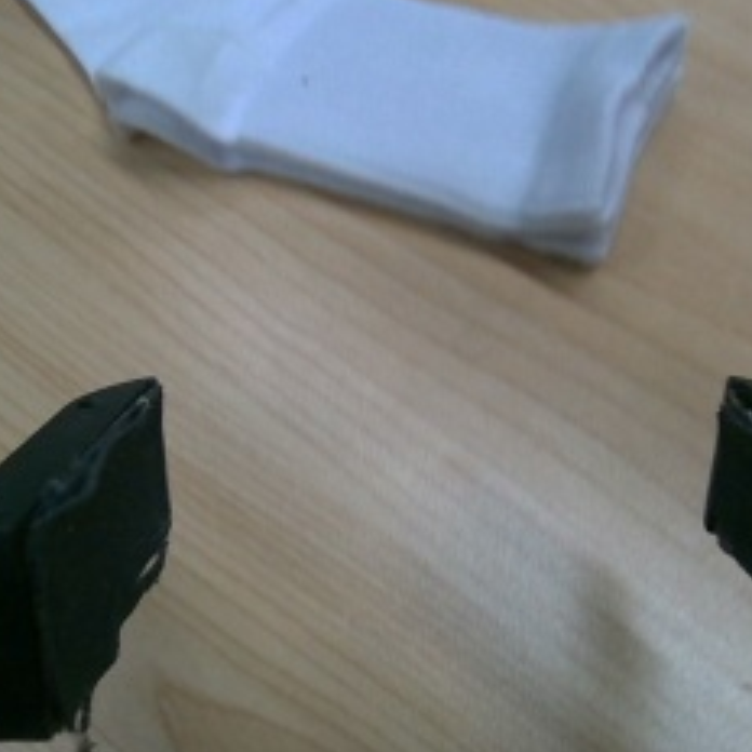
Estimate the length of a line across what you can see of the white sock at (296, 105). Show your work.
True size ≈ 15.0 cm
Edges: (96, 86), (644, 140)
Apparent size = sqrt((644 - 96)^2 + (140 - 86)^2) = 551 px
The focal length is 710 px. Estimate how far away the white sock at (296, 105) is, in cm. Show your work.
Depth = focal length * true size / apparent size = 710 * 15.0 / 551 = 19.3 cm
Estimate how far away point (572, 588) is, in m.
0.137
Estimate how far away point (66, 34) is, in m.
0.234
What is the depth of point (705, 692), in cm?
12.7
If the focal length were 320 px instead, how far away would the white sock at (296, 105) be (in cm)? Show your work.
Depth = focal length * true size / apparent size = 320 * 15.0 / 551 = 8.7 cm
